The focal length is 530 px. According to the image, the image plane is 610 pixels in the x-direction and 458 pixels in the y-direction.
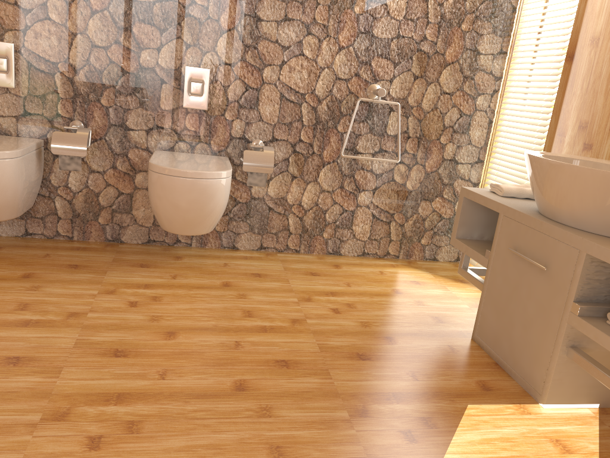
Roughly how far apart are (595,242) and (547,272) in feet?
0.72

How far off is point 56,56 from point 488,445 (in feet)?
7.84

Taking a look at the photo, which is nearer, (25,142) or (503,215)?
(503,215)

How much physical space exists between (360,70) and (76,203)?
1.60 m

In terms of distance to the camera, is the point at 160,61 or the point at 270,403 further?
the point at 160,61

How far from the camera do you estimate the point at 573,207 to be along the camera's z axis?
1689mm

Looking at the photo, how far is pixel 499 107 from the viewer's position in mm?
2948

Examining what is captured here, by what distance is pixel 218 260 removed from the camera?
2.70m

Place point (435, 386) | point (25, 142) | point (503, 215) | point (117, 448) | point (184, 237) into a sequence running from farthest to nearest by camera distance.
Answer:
point (184, 237)
point (25, 142)
point (503, 215)
point (435, 386)
point (117, 448)

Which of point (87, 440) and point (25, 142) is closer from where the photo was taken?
point (87, 440)

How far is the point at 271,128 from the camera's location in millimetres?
2737

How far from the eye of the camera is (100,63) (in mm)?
2499

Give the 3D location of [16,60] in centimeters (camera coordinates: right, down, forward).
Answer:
(-133, -77, 243)

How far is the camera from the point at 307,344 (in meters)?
1.94

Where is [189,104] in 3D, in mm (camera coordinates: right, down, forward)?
(-573, -617, 2614)

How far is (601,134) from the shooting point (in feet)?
7.25

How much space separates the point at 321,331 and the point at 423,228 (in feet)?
4.09

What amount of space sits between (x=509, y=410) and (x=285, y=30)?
197cm

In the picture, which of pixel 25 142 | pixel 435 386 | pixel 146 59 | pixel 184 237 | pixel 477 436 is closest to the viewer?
pixel 477 436

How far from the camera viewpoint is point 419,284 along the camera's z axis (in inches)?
107

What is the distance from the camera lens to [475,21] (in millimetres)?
2788

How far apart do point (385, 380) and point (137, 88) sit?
1.79 m

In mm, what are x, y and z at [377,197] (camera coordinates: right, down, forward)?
(408, -178, 2955)
